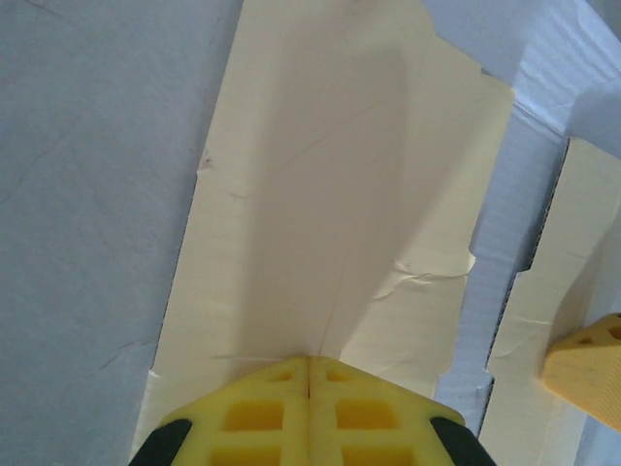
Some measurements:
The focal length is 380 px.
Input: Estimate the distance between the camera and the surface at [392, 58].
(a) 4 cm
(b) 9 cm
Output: (b) 9 cm
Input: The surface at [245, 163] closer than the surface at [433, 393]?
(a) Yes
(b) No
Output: (a) Yes
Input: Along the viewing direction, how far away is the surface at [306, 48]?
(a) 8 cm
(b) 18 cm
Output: (a) 8 cm
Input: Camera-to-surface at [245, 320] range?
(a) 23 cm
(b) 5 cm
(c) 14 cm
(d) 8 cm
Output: (d) 8 cm
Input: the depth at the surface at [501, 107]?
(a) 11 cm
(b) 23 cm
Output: (a) 11 cm
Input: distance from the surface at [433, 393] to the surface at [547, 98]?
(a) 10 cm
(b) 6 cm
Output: (a) 10 cm
